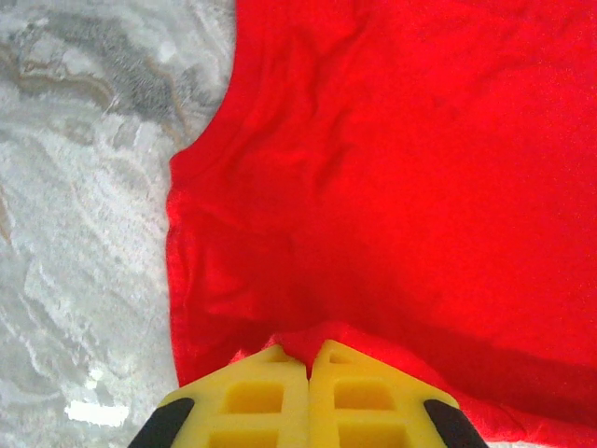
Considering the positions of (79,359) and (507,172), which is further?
(507,172)

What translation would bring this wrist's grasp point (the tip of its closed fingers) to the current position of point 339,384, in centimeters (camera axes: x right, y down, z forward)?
(0.6, -0.4, -2.3)

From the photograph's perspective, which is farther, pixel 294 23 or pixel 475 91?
pixel 475 91

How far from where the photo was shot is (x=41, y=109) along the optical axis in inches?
8.65

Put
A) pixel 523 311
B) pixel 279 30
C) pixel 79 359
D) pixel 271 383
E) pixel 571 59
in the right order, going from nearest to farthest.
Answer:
pixel 271 383 → pixel 79 359 → pixel 279 30 → pixel 523 311 → pixel 571 59

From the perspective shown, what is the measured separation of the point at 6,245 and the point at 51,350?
0.221ft

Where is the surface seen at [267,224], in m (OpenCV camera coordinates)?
(-0.024, 0.000, 0.247)

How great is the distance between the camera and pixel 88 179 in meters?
0.225

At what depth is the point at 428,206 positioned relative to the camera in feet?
0.910

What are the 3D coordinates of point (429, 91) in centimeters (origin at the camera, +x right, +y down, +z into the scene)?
(9.9, -10.4, 28.5)

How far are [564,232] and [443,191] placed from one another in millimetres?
129

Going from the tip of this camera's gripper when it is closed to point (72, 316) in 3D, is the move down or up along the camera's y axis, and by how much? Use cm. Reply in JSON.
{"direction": "down", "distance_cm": 2.1}

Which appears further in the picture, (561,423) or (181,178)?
(561,423)

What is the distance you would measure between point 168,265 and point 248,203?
0.065 m

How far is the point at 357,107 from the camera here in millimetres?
264

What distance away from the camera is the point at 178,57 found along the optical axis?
242 mm

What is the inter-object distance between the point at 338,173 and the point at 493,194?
139 mm

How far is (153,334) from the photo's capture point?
0.763 feet

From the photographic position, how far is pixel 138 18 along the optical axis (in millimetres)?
236

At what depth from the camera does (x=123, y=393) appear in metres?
0.227

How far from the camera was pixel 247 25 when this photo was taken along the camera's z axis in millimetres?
250

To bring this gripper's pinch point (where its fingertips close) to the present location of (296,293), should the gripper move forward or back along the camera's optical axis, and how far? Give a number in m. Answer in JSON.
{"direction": "forward", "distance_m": 0.157}

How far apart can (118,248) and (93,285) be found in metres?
0.026

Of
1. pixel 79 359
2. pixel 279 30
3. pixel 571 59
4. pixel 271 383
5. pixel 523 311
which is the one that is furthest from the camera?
pixel 571 59

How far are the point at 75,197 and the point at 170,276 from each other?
7.5 centimetres

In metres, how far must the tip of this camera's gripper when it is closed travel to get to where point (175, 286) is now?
0.163

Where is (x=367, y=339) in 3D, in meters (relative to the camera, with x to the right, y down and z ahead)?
(0.047, 0.082, 0.262)
